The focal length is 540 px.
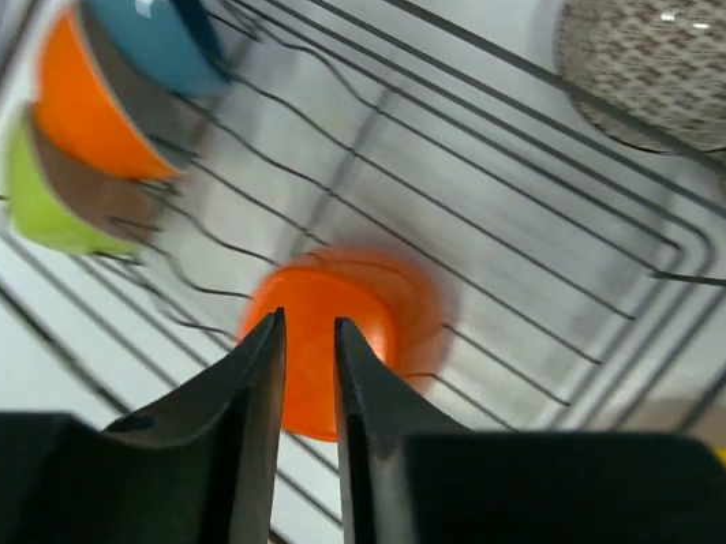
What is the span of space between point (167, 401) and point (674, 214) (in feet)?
1.03

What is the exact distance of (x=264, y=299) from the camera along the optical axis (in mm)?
275

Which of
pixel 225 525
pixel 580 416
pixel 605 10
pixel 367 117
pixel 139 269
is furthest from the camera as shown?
pixel 139 269

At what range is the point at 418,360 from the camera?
0.993 feet

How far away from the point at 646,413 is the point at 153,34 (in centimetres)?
34.7

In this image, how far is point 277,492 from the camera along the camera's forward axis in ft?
1.27

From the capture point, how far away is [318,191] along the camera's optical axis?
14.58 inches

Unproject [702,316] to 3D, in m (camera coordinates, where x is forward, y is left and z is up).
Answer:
(0.311, -0.191, -0.025)

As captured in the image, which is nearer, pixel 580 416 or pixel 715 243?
pixel 715 243

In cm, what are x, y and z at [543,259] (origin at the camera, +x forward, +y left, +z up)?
(33.3, -11.0, 0.8)

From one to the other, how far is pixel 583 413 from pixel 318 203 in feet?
0.70

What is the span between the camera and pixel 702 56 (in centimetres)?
30.1

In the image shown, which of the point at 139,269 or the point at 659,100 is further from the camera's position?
the point at 139,269

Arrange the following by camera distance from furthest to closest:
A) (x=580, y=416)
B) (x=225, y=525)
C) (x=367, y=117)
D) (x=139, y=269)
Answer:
(x=139, y=269) > (x=367, y=117) > (x=580, y=416) > (x=225, y=525)

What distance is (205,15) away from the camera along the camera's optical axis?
0.36 metres

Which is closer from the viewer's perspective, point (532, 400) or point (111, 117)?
point (111, 117)

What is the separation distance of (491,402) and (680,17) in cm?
24.7

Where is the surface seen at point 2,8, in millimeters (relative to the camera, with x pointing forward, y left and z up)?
(446, 319, 233)

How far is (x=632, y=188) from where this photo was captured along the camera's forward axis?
12.56 inches

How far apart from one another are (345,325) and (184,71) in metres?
0.21

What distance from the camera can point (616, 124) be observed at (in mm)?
269

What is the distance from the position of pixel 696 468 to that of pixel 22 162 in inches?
13.51

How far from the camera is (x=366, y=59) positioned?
1.180 feet
